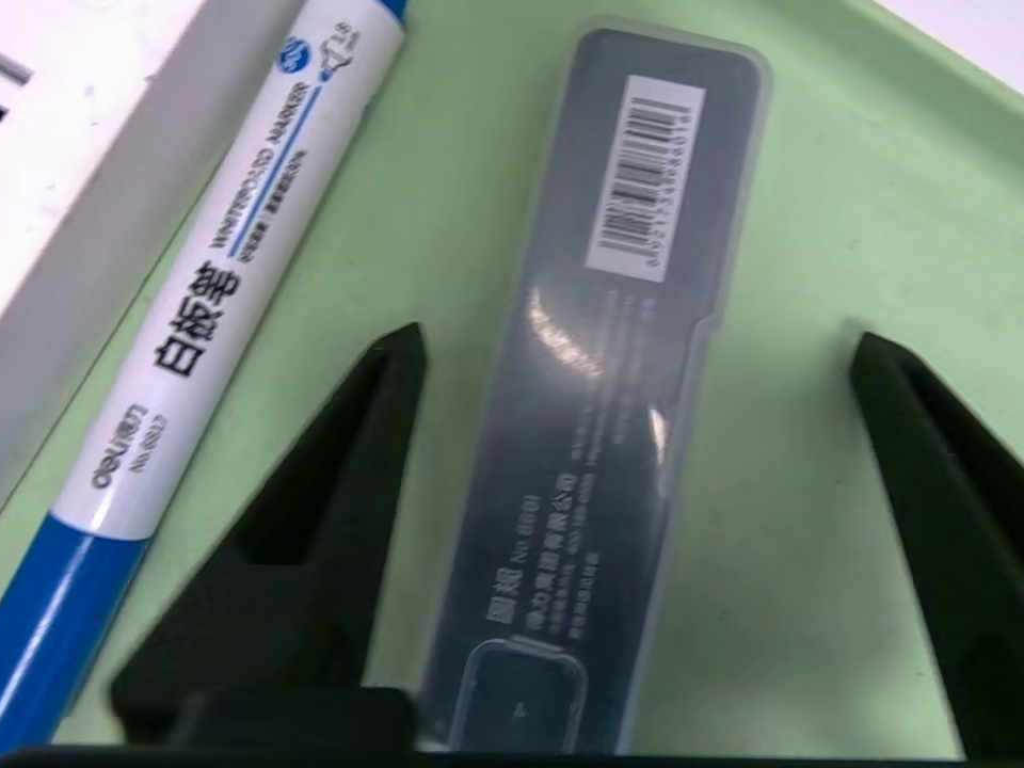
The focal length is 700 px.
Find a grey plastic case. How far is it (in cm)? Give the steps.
Location: (559, 558)
Opposite edges: (494, 375), (690, 418)
Span in pixels = sqrt((690 - 494)**2 + (418 - 375)**2) = 201 px
True span ~ 3.2 cm
Distance = focal length * true span / span in pixels = 700 * 3.2 / 201 = 11.1 cm
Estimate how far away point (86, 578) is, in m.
0.110
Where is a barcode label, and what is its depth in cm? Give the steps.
Location: (659, 110)
Opposite edges: (607, 169), (685, 187)
Span in pixels = sqrt((685 - 607)**2 + (187 - 169)**2) = 80 px
True span ~ 1.3 cm
Distance = focal length * true span / span in pixels = 700 * 1.3 / 80 = 11.4 cm
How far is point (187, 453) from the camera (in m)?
0.117
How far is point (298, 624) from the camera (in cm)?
7.0
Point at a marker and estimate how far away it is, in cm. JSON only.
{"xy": [24, 673], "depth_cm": 10.6}
